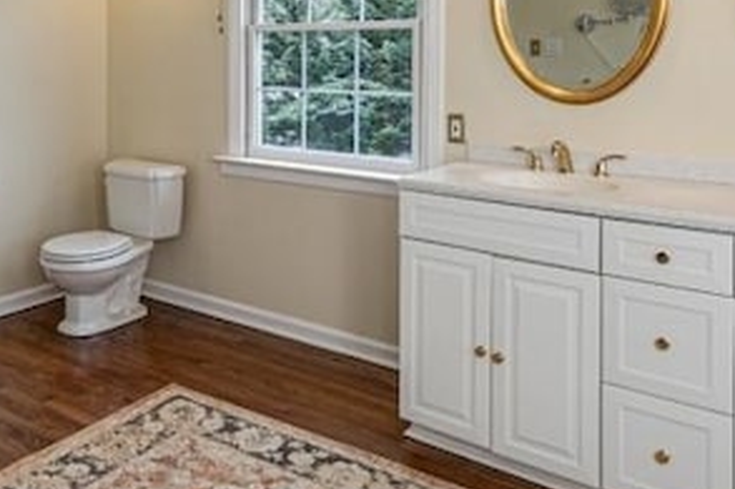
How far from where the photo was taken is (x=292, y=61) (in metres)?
4.05

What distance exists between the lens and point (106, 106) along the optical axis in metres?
4.62

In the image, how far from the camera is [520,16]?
11.0ft

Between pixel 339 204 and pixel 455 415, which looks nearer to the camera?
pixel 455 415

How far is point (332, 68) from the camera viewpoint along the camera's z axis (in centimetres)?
394

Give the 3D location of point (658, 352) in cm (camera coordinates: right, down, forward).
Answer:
(76, 29, 259)

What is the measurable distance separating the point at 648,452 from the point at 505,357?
464mm

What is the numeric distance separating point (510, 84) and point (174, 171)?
170 cm

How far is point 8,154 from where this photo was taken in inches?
161

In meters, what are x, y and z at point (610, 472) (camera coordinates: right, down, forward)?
(0.67, 0.64, 2.70)

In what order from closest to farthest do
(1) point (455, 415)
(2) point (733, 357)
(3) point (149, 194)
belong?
(2) point (733, 357) → (1) point (455, 415) → (3) point (149, 194)

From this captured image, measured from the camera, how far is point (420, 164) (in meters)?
3.68

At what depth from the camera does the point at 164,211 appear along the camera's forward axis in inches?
168

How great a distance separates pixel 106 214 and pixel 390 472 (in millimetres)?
2438

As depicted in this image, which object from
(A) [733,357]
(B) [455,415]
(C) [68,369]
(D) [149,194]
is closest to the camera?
(A) [733,357]

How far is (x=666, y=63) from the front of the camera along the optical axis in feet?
10.2

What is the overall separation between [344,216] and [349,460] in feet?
4.20

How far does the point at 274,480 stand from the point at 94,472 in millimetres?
554

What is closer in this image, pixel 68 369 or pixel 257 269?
pixel 68 369

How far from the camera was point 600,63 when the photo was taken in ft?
10.6

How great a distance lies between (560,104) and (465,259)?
2.54 ft

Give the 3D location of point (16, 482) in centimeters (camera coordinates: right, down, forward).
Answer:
(-105, 72, 257)
